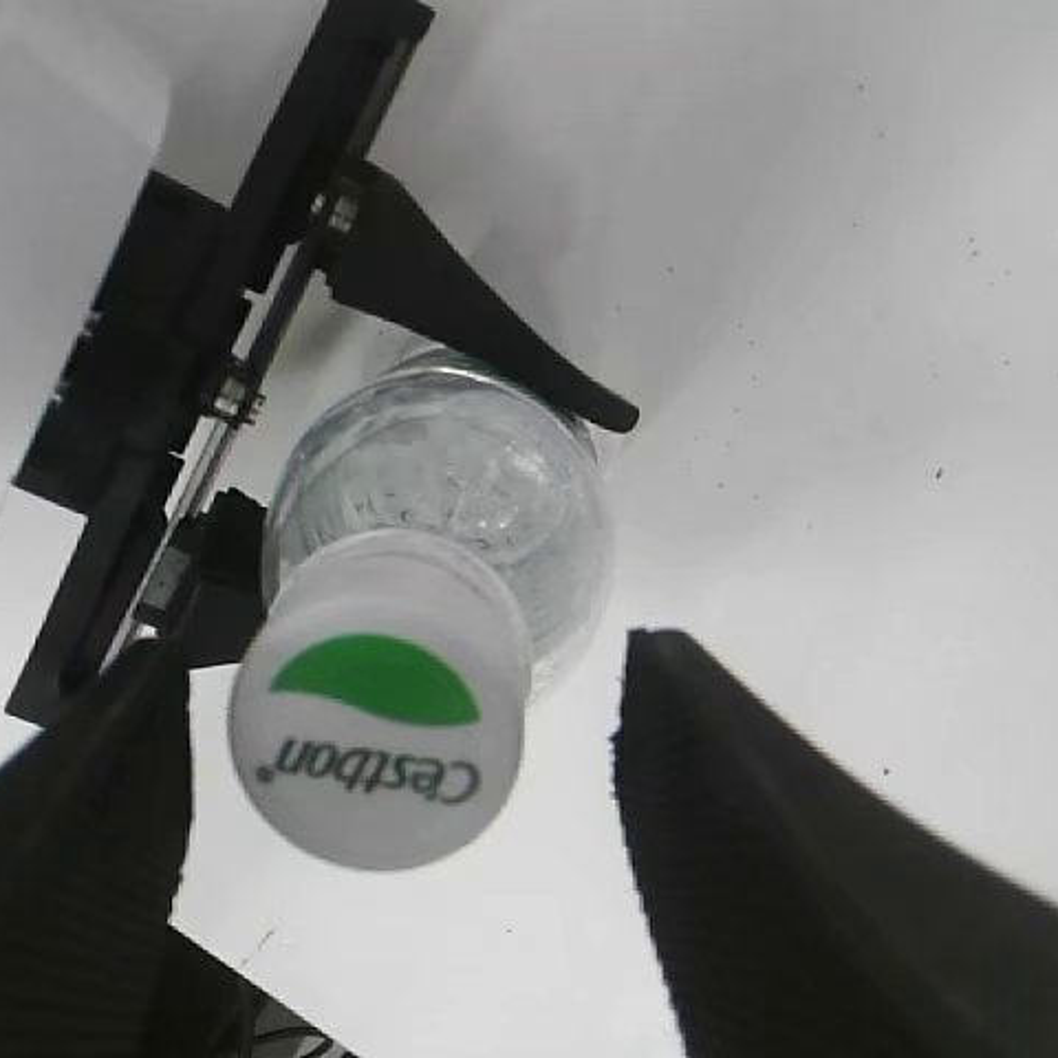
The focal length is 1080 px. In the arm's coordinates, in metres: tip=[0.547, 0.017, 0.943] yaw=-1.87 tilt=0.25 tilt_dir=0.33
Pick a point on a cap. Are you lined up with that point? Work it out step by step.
Cap: pixel (380, 704)
Spot straight below the gripper: (407, 714)
Error right in the picture: about -0.001 m
Error up in the picture: about 0.007 m
Picture right, in the arm's axes = (cos(yaw), sin(yaw)) = (cos(-1.87), sin(-1.87)) = (-0.295, -0.956)
Picture up, in the arm's axes = (-sin(yaw), cos(yaw)) = (0.956, -0.295)
Move = error right * picture right + error up * picture up = -0.001 * (-0.295, -0.956) + 0.007 * (0.956, -0.295) = (0.007, -0.001) m
Target = tip + move = (0.547, 0.017) + (0.007, -0.001) = (0.554, 0.016) m
Distance to move = sqrt(0.007^2 + (-0.001)^2) = 0.007 m
Lined up (within 0.02 m)? 0.007 < 0.02, so yes
